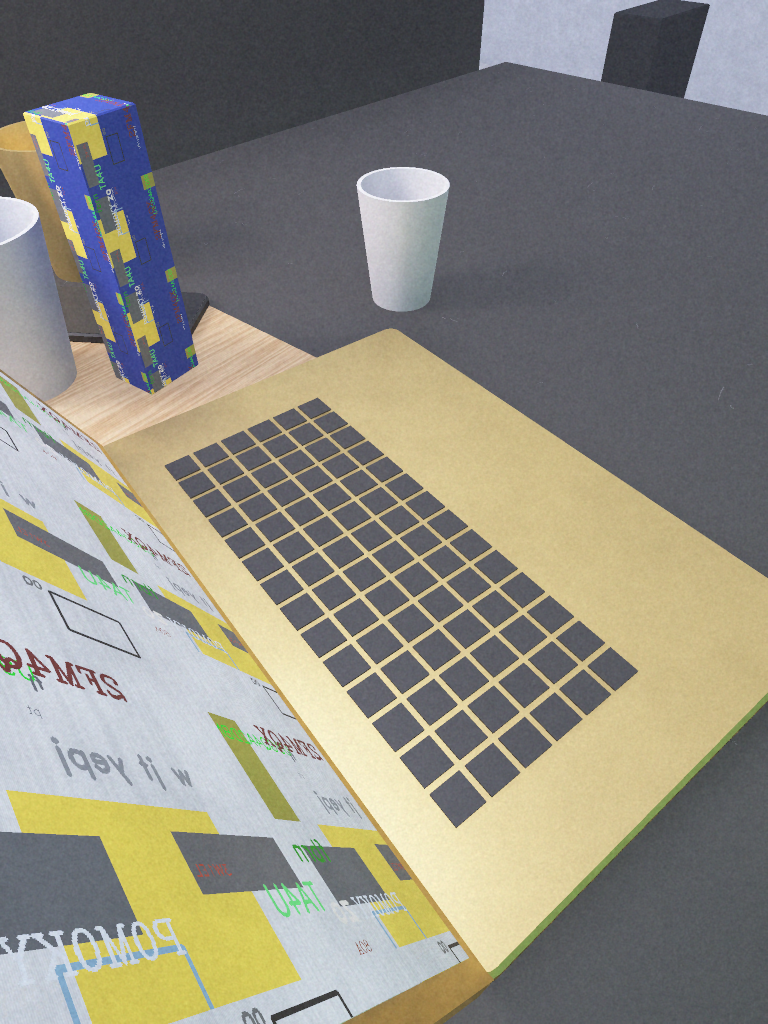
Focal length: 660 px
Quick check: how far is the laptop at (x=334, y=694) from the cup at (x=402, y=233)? From the laptop at (x=334, y=694) to the cup at (x=402, y=233) it is 35.5 centimetres.
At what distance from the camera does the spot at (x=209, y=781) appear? The spot at (x=209, y=781) is at a depth of 16.7 centimetres.
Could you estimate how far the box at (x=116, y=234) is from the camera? The camera is separated from the box at (x=116, y=234) by 39.6 centimetres.
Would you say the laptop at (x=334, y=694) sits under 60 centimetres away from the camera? yes
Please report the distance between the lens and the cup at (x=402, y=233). The cup at (x=402, y=233) lies at roughly 49.7 centimetres from the camera.
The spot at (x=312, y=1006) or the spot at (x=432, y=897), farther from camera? Out of the spot at (x=312, y=1006) and the spot at (x=432, y=897), the one further from the camera is the spot at (x=432, y=897).
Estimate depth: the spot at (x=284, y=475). The range from the camera to the spot at (x=284, y=475) is 39.4 centimetres.
